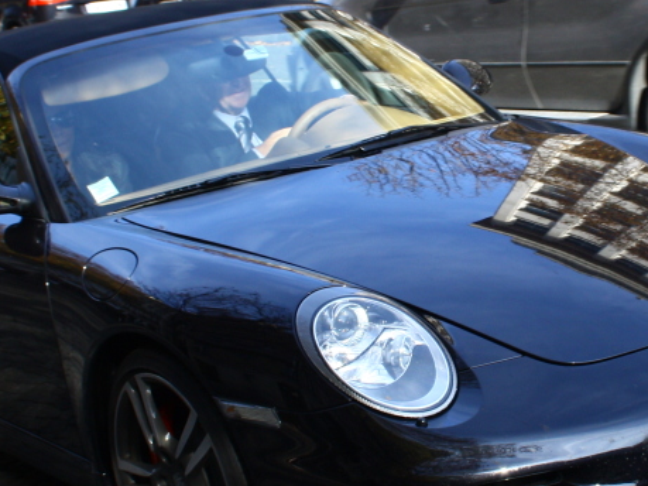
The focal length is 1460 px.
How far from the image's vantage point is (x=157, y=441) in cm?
348

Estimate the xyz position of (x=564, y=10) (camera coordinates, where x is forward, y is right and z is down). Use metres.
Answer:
(7.64, 1.27, -1.23)

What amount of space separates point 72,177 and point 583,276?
4.78 ft

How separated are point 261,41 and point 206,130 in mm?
463

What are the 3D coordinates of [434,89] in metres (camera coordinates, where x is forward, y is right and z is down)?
(4.60, 0.35, -0.48)

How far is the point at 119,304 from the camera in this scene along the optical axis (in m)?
3.46

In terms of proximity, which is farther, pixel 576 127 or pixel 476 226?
pixel 576 127

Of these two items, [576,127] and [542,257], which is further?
[576,127]

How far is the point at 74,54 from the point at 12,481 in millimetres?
1373

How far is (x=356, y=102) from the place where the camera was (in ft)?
14.3

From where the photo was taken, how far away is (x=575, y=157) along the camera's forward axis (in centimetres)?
401

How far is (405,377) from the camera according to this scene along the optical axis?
115 inches

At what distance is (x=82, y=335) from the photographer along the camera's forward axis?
143 inches

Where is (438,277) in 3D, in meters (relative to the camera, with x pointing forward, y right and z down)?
(3.22, 0.25, 0.08)

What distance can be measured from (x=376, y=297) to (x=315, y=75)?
147 cm

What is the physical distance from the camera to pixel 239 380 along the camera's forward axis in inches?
122

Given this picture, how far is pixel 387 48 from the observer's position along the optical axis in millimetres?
4760

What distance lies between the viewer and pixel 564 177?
12.5 feet

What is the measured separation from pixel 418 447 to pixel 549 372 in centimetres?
32

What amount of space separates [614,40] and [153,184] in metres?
4.00
